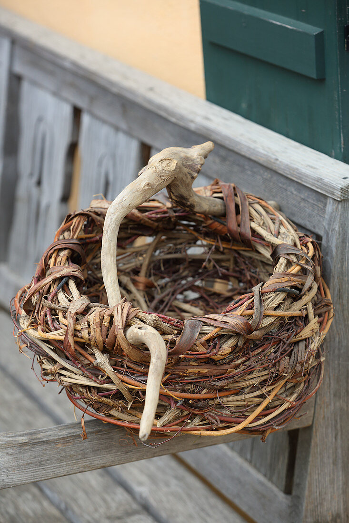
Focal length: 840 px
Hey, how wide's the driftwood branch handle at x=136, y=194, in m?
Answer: Roughly 0.155 metres.
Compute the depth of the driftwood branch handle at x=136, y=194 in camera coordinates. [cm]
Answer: It's roughly 104.7 centimetres from the lens.
